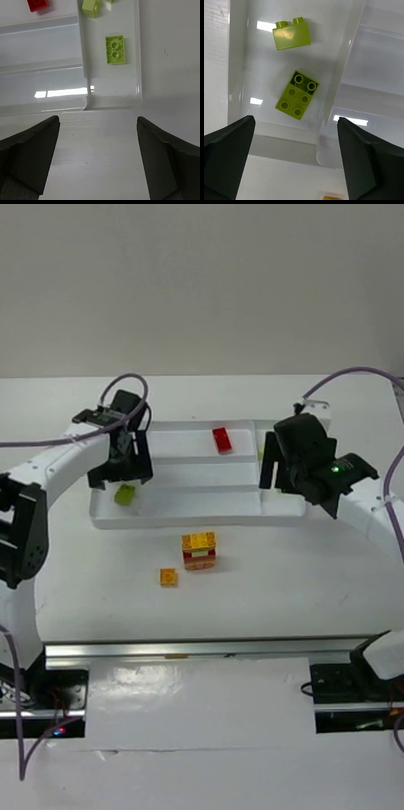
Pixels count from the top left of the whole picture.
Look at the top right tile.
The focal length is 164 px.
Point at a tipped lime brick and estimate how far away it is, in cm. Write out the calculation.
Location: (291, 35)
Endpoints: (273, 36), (308, 30)
Size in the image = √((308 − 273)² + (36 − 30)²) = 36 px
Actual size ≈ 3.1 cm
Depth = focal length × actual size / size in the image = 164 × 3.1 / 36 = 14.1 cm
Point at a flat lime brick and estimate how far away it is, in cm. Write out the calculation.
Location: (297, 94)
Endpoints: (287, 114), (307, 76)
Size in the image = √((307 − 287)² + (114 − 76)²) = 43 px
Actual size ≈ 4.8 cm
Depth = focal length × actual size / size in the image = 164 × 4.8 / 43 = 18.3 cm
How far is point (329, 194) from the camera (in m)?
0.279
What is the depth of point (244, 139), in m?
0.127
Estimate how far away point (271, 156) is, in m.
0.199
